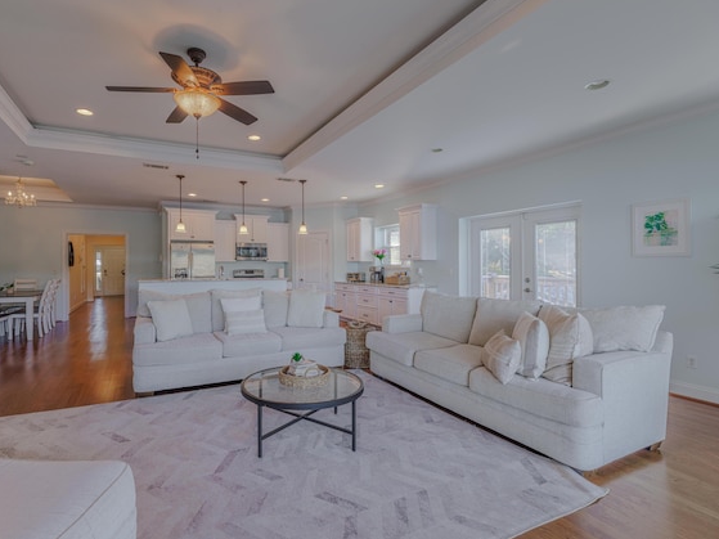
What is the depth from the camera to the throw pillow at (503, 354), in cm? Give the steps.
Opposite edges: (517, 340), (491, 374)
Actual size across the view ≈ 30.5 cm
Size in the image = √((517 - 491)² + (374 - 340)²) = 43 px
Focal length ≈ 360 px
Distance from the camera = focal length × actual size / size in the image = 360 × 30.5 / 43 = 255.3 cm
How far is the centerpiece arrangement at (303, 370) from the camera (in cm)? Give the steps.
Opposite edges: (279, 372), (329, 372)
Actual size across the view ≈ 37.7 cm
Size in the image = 329 - 279 = 50 px
Distance from the camera = focal length × actual size / size in the image = 360 × 37.7 / 50 = 271.4 cm
